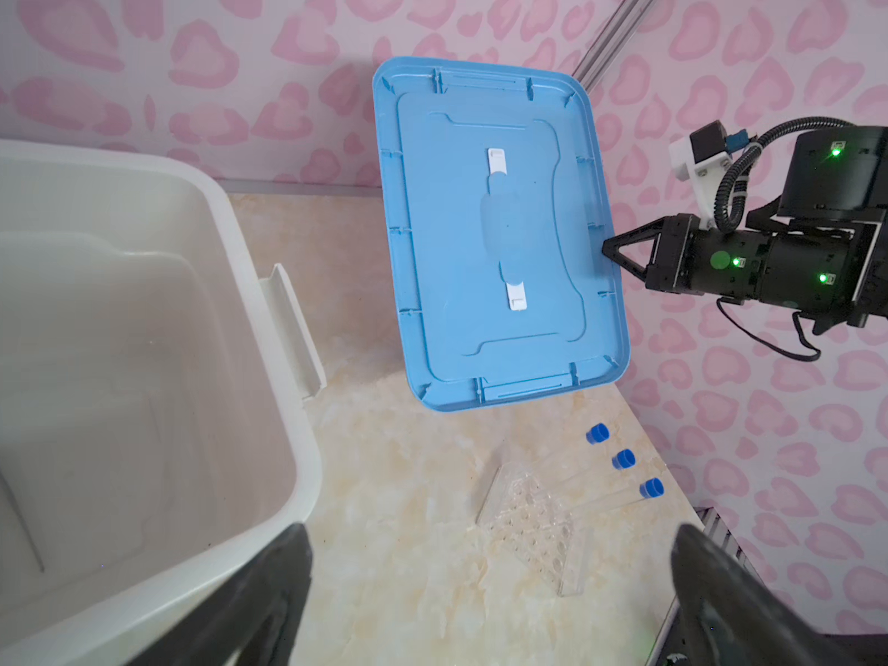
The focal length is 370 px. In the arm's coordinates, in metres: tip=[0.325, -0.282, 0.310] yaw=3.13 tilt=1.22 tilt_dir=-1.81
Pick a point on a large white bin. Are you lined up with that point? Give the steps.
Large white bin: pixel (136, 389)
Going straight down, the gripper lands at: (272, 626)
Error right in the picture ≈ -0.154 m
Error up in the picture ≈ 0.144 m
Picture right, in the arm's axes = (cos(yaw), sin(yaw)) = (cos(3.13), sin(3.13)) = (-1.000, 0.012)
Picture up, in the arm's axes = (-sin(yaw), cos(yaw)) = (-0.012, -1.000)
Move = error right × picture right + error up × picture up = -0.154 × (-1.000, 0.012) + 0.144 × (-0.012, -1.000) = (0.152, -0.146) m
Goal = tip + move = (0.325, -0.282) + (0.152, -0.146) = (0.477, -0.428) m
Distance to move = √(0.152² + (-0.146)²) = 0.211 m
Lined up (within 0.02 m)? 0.211 ≥ 0.02, so no
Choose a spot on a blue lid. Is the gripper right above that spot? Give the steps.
Blue lid: pixel (496, 205)
Going straight down, the gripper lands at: (272, 626)
Error right in the picture ≈ 0.075 m
Error up in the picture ≈ 0.324 m
Picture right, in the arm's axes = (cos(yaw), sin(yaw)) = (cos(3.13), sin(3.13)) = (-1.000, 0.012)
Picture up, in the arm's axes = (-sin(yaw), cos(yaw)) = (-0.012, -1.000)
Move = error right × picture right + error up × picture up = 0.075 × (-1.000, 0.012) + 0.324 × (-0.012, -1.000) = (-0.079, -0.323) m
Goal = tip + move = (0.325, -0.282) + (-0.079, -0.323) = (0.246, -0.605) m
Distance to move = √((-0.079)² + (-0.323)²) = 0.333 m
Lined up (within 0.02 m)? 0.333 ≥ 0.02, so no
